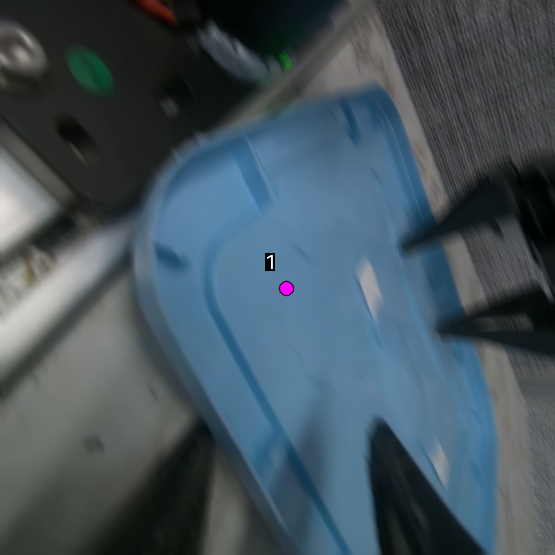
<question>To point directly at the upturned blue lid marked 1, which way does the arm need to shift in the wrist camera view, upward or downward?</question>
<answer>Up</answer>
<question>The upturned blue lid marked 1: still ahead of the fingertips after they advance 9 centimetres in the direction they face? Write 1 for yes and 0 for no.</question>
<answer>0</answer>
